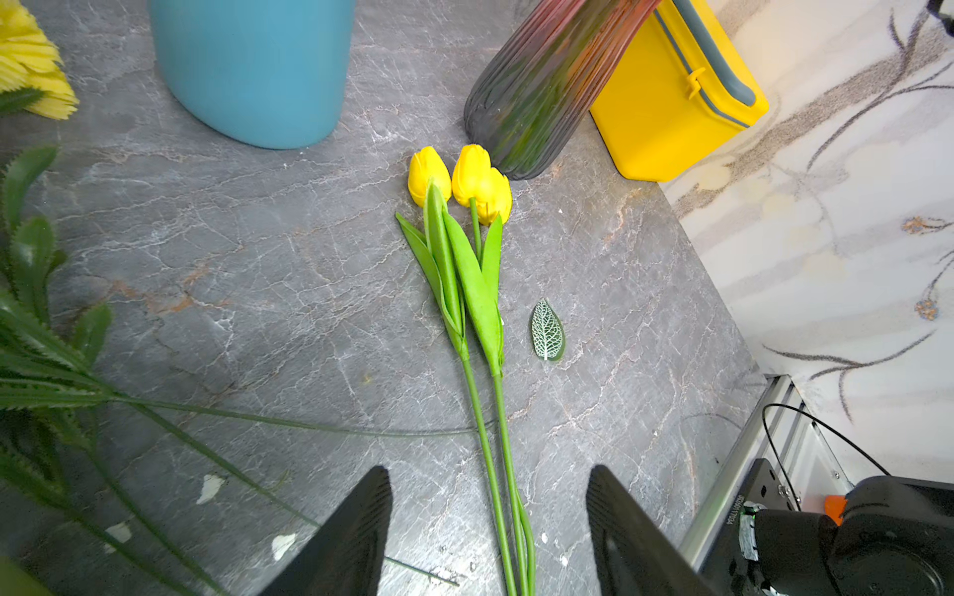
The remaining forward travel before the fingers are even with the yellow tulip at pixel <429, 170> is 8 inches.
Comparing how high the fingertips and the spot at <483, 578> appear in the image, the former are higher.
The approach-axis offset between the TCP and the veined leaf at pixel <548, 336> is 7 inches.
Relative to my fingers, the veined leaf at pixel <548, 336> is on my right.
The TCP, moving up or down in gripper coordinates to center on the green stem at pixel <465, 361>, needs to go 2 inches down.
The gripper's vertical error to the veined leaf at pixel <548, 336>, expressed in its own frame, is 3 inches down.
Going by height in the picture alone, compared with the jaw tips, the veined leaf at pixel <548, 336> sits higher.
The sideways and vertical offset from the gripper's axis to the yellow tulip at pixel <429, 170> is 2 inches to the left and 2 inches up.
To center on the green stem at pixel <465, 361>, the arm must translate left.
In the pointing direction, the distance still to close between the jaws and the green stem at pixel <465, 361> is 5 inches.
